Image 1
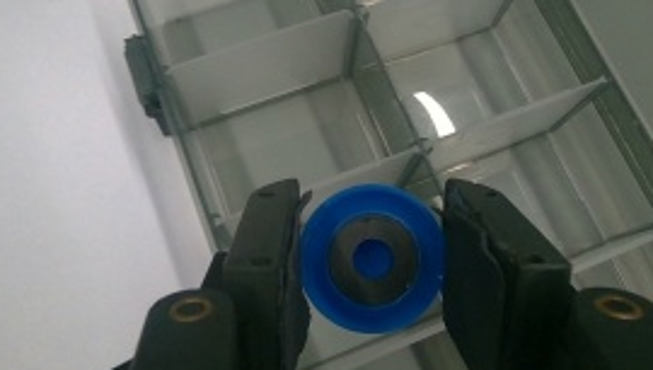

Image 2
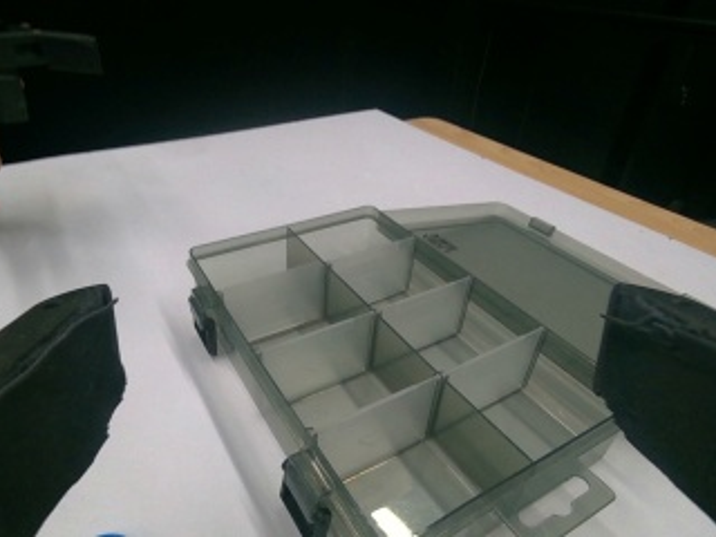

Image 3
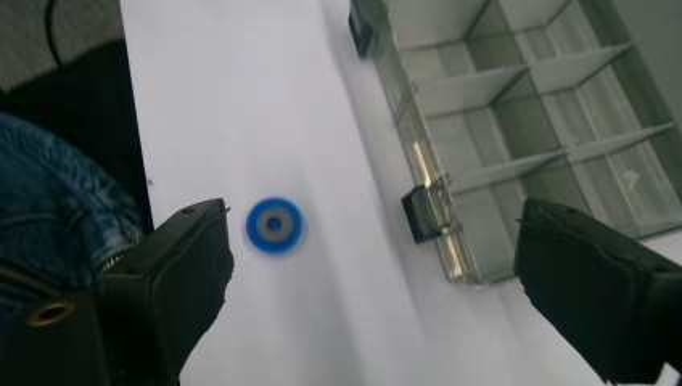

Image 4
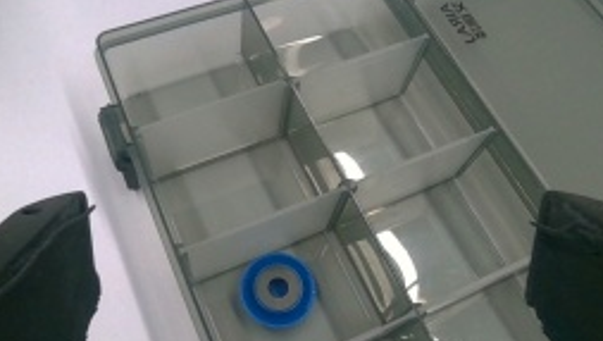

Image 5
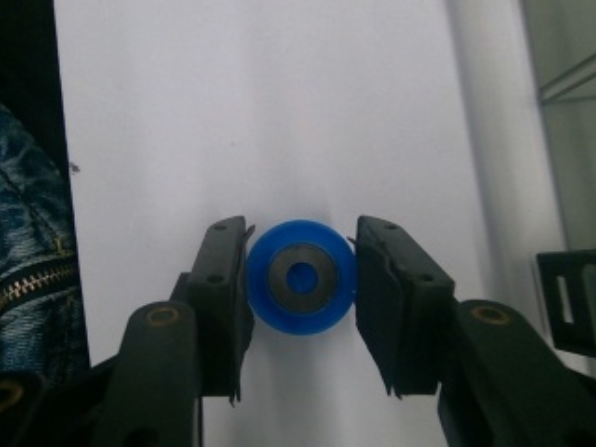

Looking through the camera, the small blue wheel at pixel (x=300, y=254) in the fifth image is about 3.5 inches away.
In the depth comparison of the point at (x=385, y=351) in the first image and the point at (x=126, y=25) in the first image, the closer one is the point at (x=385, y=351) in the first image.
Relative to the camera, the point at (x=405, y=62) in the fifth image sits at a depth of 4.9 inches.
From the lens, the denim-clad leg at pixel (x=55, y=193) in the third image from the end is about 8.6 inches away.
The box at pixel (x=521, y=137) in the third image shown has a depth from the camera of 7.6 inches.
